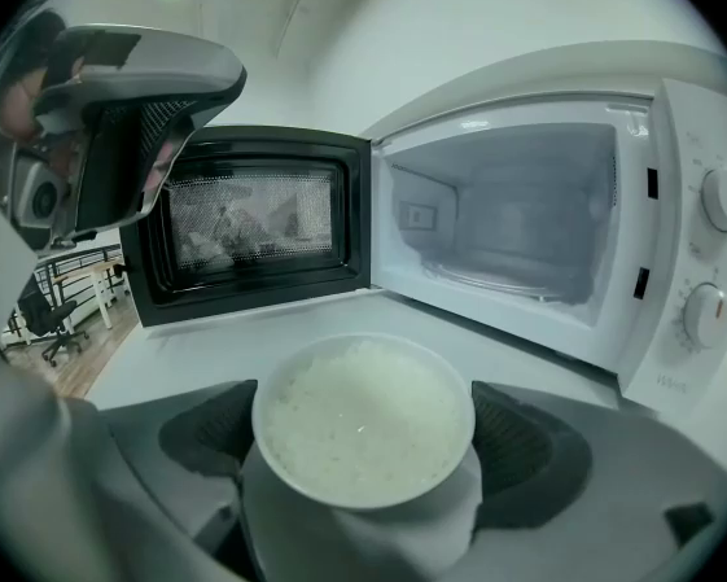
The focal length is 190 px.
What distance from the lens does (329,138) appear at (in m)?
0.211

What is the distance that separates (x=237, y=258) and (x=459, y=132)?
285 millimetres

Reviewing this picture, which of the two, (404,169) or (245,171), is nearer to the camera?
(245,171)

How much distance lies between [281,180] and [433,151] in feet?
0.643

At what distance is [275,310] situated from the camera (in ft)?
0.779

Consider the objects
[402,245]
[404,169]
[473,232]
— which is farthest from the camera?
[473,232]

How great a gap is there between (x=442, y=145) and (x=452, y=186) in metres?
0.222

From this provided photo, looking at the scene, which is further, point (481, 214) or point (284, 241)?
point (481, 214)

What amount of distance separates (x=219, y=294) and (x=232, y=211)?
10.0 cm

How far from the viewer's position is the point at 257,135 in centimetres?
17.1

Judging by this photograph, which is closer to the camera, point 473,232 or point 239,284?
point 239,284

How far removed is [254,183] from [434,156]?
0.239 meters

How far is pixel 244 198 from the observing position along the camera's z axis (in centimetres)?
20.1

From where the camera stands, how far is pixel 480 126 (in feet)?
0.455

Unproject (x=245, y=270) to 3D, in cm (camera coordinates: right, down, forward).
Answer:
(-14.4, -2.6, 21.8)

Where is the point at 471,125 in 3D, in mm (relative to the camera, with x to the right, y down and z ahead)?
(105, -161, 143)

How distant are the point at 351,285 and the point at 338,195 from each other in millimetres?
131

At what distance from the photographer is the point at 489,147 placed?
0.179m

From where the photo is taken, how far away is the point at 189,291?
0.588 feet

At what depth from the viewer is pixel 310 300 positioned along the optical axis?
0.265 metres

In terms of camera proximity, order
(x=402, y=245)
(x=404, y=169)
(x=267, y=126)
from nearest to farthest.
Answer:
(x=267, y=126) < (x=404, y=169) < (x=402, y=245)

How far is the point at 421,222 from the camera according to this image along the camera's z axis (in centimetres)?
37.6

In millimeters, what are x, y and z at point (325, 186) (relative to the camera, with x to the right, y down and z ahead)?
(-50, -142, 244)
